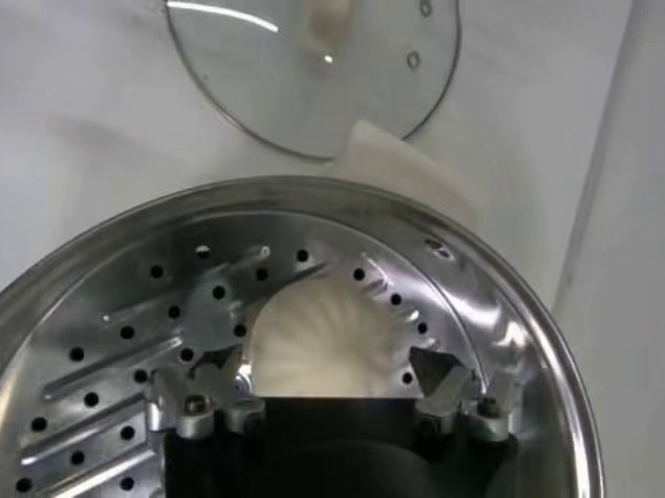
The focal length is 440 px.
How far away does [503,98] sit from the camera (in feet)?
1.54

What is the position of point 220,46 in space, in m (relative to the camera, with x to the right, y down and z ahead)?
(-0.098, -0.175, 0.378)

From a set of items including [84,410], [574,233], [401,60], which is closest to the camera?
[84,410]

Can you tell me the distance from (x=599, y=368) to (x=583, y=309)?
0.06 meters

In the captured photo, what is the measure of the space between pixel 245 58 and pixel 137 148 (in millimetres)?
122

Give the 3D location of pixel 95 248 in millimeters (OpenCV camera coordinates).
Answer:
(-97, 0, 176)

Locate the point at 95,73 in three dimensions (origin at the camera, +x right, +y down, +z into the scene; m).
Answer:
(-0.193, -0.142, 0.347)

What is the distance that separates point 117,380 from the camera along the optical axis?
21.4 centimetres

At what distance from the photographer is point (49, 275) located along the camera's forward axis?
0.475 feet

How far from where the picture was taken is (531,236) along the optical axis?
0.48m

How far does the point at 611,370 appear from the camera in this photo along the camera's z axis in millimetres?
414

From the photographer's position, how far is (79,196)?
13.41 inches

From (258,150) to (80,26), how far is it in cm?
17.2

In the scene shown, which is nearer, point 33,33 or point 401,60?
point 33,33

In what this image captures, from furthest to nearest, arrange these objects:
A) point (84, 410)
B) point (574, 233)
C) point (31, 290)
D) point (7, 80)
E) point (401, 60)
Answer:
point (574, 233)
point (401, 60)
point (7, 80)
point (84, 410)
point (31, 290)

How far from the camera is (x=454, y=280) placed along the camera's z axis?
0.26 m

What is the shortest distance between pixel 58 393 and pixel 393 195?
183mm

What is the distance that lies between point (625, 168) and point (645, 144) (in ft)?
0.09

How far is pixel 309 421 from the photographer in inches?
5.84

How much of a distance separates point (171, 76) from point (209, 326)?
241 millimetres

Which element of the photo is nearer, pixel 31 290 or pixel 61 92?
pixel 31 290

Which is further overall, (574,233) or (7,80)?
(574,233)

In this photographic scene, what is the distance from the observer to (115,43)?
13.87 inches
